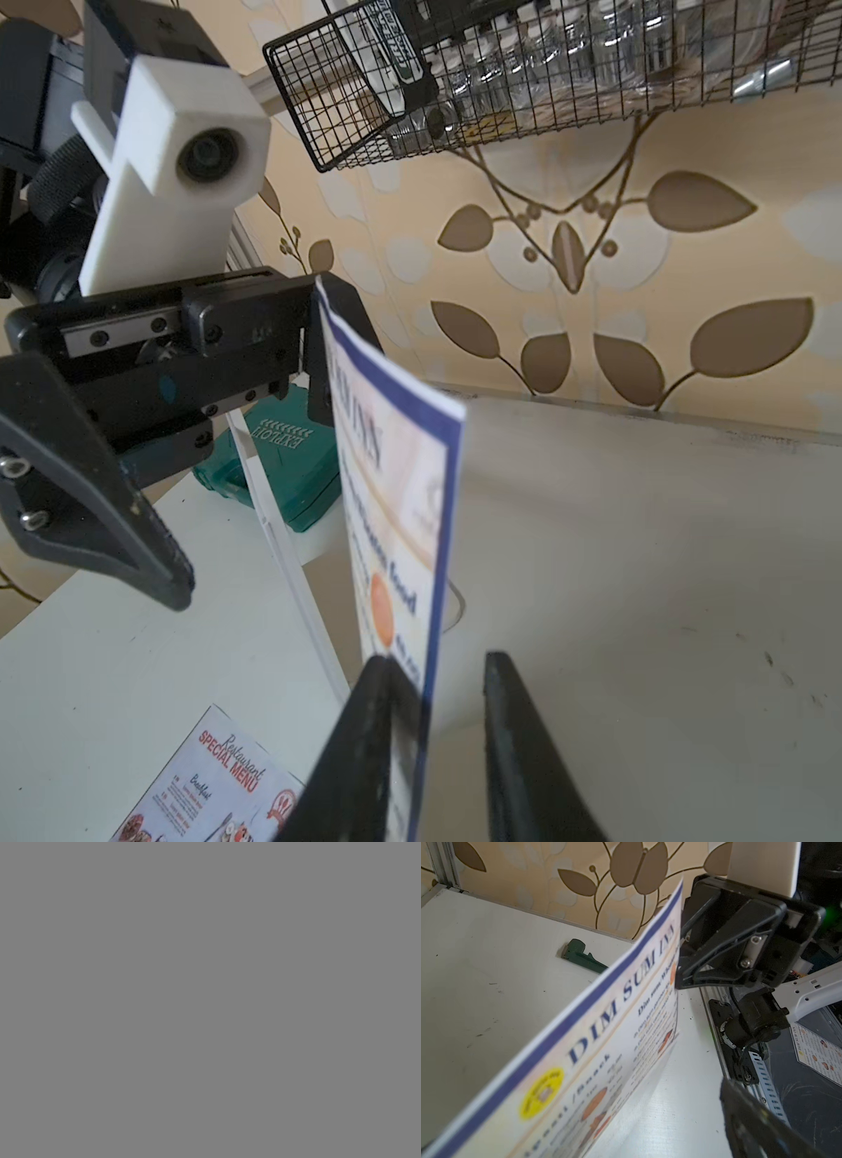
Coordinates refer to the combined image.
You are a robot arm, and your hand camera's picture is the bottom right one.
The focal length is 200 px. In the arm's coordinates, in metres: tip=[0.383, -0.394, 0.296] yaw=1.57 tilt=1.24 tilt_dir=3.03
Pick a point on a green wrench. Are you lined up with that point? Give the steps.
Green wrench: pixel (579, 953)
Spot straight below the gripper: (603, 1107)
Error right in the picture ≈ -0.028 m
Error up in the picture ≈ 0.340 m
Picture right, in the arm's axes = (cos(yaw), sin(yaw)) = (cos(1.57), sin(1.57)) = (0.001, 1.000)
Picture up, in the arm's axes = (-sin(yaw), cos(yaw)) = (-1.000, 0.001)
Move = error right × picture right + error up × picture up = -0.028 × (0.001, 1.000) + 0.340 × (-1.000, 0.001) = (-0.340, -0.028) m
Goal = tip + move = (0.383, -0.394) + (-0.340, -0.028) = (0.043, -0.422) m
Distance to move = √((-0.340)² + (-0.028)²) = 0.341 m
Lined up (within 0.02 m)? 0.341 ≥ 0.02, so no
